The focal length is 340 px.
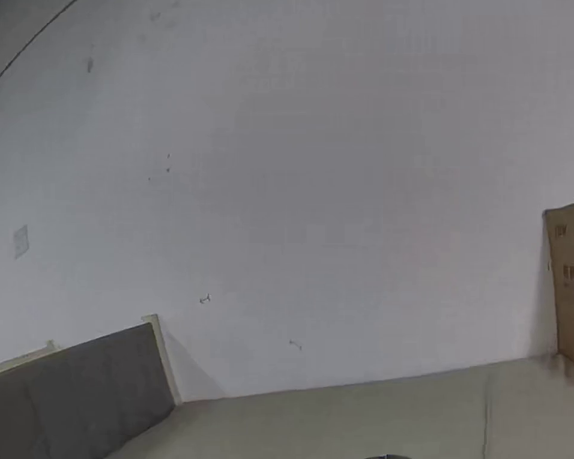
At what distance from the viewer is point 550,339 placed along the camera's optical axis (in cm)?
86.1

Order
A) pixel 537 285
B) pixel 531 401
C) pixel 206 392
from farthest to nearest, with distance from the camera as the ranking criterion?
pixel 206 392
pixel 537 285
pixel 531 401

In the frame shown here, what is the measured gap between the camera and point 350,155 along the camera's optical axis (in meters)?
1.156

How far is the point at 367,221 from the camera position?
3.667ft

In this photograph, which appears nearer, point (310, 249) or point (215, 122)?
point (310, 249)

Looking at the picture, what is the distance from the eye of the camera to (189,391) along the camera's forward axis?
1.313m

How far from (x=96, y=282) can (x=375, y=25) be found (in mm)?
1617

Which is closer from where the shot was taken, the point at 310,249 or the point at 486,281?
the point at 486,281

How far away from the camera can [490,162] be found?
3.259 feet

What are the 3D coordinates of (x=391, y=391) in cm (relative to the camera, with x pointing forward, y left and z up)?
(91.0, -30.6, -48.7)

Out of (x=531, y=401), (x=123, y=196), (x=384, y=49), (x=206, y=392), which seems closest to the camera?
(x=531, y=401)

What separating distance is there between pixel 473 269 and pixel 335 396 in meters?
0.619

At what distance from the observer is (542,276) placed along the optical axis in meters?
0.899

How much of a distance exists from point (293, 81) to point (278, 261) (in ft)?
2.216

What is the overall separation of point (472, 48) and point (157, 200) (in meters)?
1.343

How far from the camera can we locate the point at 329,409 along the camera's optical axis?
2.901ft

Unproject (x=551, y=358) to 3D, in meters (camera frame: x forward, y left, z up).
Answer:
(0.800, -0.840, -0.381)

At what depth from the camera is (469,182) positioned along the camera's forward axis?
101.3 cm

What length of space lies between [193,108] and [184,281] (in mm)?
705

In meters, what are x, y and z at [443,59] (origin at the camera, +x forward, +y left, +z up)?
(1.072, -0.502, 0.646)

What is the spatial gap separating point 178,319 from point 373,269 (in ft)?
2.657

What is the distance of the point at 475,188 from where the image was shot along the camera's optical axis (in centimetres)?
100.6

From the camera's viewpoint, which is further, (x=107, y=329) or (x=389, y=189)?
(x=107, y=329)
